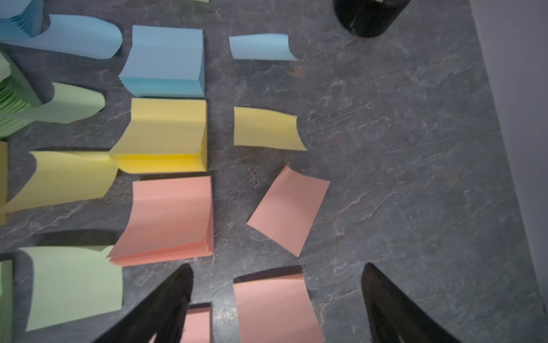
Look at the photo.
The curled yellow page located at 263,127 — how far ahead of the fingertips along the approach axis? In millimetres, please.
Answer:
Around 163 mm to go.
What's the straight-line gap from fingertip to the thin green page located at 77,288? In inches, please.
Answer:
That's about 8.7 in.
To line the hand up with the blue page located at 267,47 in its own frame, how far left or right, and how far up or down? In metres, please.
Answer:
The gripper should go 0.013 m left and 0.106 m up.
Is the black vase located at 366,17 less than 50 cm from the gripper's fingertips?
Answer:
yes
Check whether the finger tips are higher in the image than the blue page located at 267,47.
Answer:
No.
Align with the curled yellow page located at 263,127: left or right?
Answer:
The answer is left.
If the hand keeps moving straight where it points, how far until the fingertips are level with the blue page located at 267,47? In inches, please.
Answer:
About 8.9 in along the axis.
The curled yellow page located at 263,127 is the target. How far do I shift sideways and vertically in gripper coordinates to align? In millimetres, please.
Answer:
Go 16 mm left and 24 mm up.
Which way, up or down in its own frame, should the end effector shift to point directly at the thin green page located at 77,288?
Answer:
Move the gripper down.
